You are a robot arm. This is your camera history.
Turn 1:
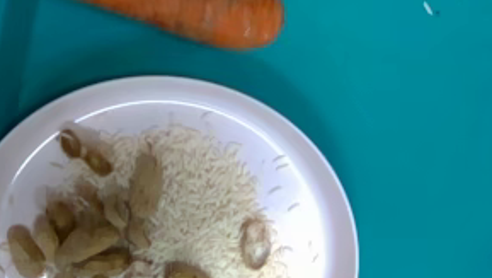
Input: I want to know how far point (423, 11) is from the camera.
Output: It's roughly 259 mm from the lens.
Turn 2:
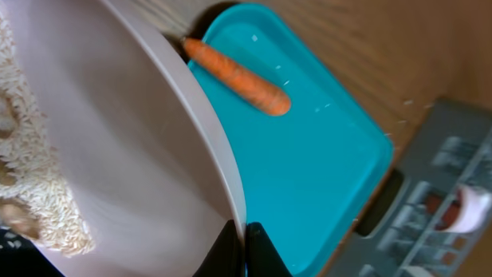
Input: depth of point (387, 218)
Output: I'd say 498 mm.
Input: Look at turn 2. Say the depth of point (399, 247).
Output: It's about 470 mm away.
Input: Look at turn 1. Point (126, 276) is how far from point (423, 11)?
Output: roughly 182 mm
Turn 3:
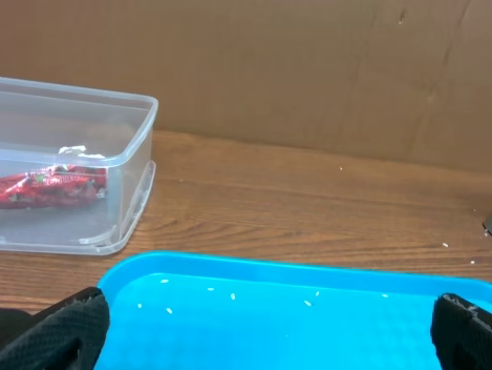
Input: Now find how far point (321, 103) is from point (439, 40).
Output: I'd say 212 mm.
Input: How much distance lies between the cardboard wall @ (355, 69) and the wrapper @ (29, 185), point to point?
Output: Just about 485 mm.
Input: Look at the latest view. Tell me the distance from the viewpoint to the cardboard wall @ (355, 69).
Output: The camera is 555 mm from the cardboard wall @ (355, 69).
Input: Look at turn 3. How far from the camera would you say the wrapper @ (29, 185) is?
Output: Close to 313 mm.
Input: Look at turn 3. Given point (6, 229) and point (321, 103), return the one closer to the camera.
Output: The nearer one is point (6, 229).
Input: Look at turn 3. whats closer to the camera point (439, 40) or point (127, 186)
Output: Point (127, 186) is nearer.
